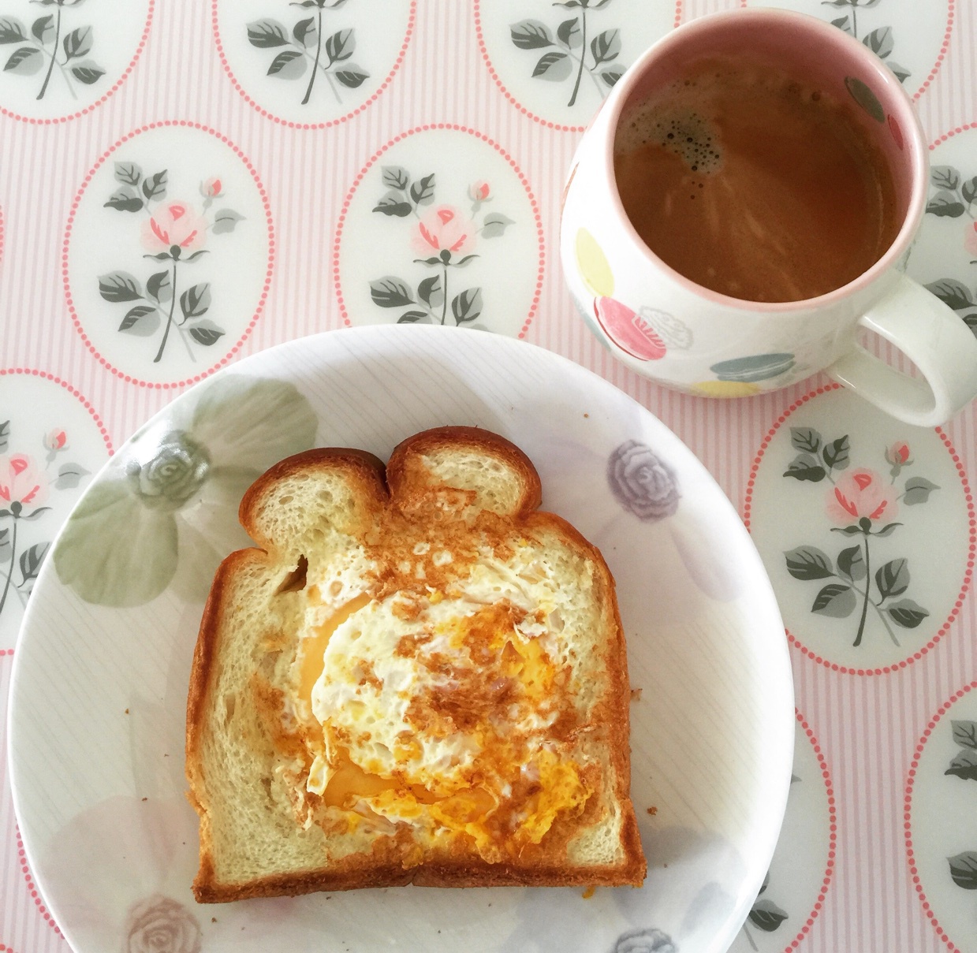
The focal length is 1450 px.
> Checking: how far is the point at (517, 704) from my camera right now (cm)? No need to be exact. Write numbers in words.
Thirty-nine centimetres
> Report the depth value at the slice of toast @ (408, 684). Answer in cm. No need to be exact. Write numbers in words.
Thirty-nine centimetres
> Now find how far the coffee in mug @ (755, 182) is from the fried egg @ (434, 696). Answer in cm. No need to be exact. Write numbers in words.
Sixteen centimetres
> Where along the depth axis is the coffee in mug @ (755, 182), counting from the camera (cm)? No need to be exact. Write numbers in words.
Thirty-seven centimetres
> What's the spatial distance between the slice of toast @ (408, 684) and the pink mug rim @ (888, 102) (cm)? No need to be exact. Write numbers in words.
Nineteen centimetres
> depth of the point at (270, 292)
Answer in cm. No need to be exact. Write numbers in words.
Forty-three centimetres
> Is the point at (498, 813) nearer than 50 centimetres to the camera or not? Answer yes or no.
Yes
> What's the depth of the pink mug rim in this frame (cm)? No need to be exact. Write numbers in words.
Thirty-five centimetres
